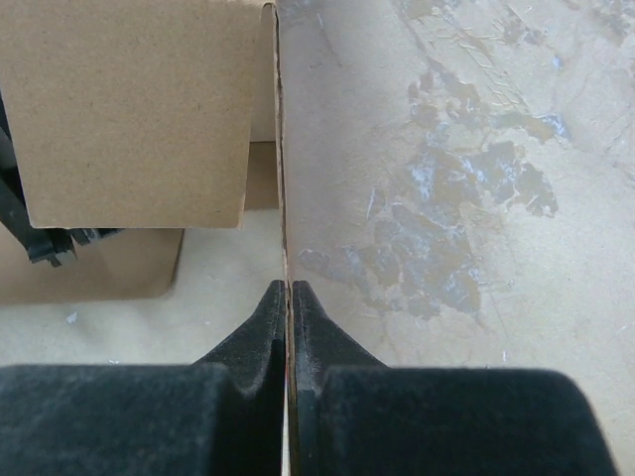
[request] how far away is the point at column 345, row 227 from the camera in this shot
A) 27.4cm
B) 12.7cm
[reply] A
[request] Give me the range from the camera to the point at column 362, row 283.
A) 54.2cm
B) 110.0cm
C) 26.8cm
D) 13.2cm
[reply] C
[request] Estimate the camera's range to the point at column 514, row 353.
A) 275.7cm
B) 26.6cm
C) 58.0cm
D) 126.5cm
[reply] B
[request] Given the point at column 61, row 112 and the point at column 390, row 212, return the one closer to the camera.
A) the point at column 61, row 112
B) the point at column 390, row 212
[reply] A
[request] Find the depth of the point at column 291, row 243.
A) 57.5cm
B) 26.9cm
C) 5.9cm
D) 12.6cm
[reply] B
